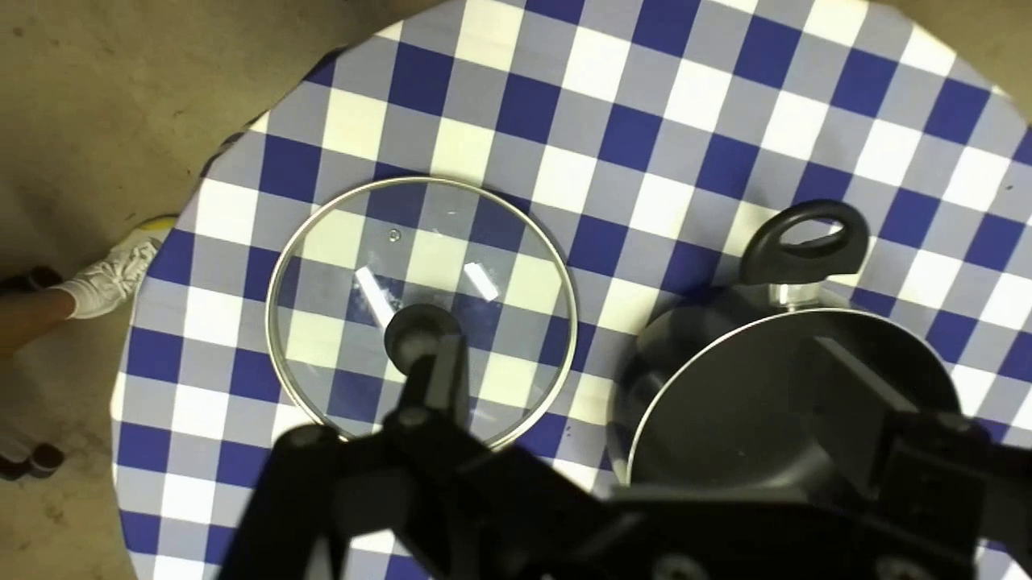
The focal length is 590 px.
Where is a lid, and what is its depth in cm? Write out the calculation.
Pixel: (417, 240)
Edges: (266, 301), (575, 316)
Size in pixels = √((575 − 266)² + (316 − 301)²) = 309 px
Physical size ≈ 24.5 cm
Distance = focal length × physical size ÷ size in pixels = 590 × 24.5 ÷ 309 = 46.8 cm
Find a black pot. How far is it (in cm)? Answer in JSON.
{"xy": [707, 432], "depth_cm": 50.3}
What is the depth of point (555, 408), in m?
0.512
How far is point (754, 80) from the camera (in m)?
0.439
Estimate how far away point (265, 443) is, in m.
0.505
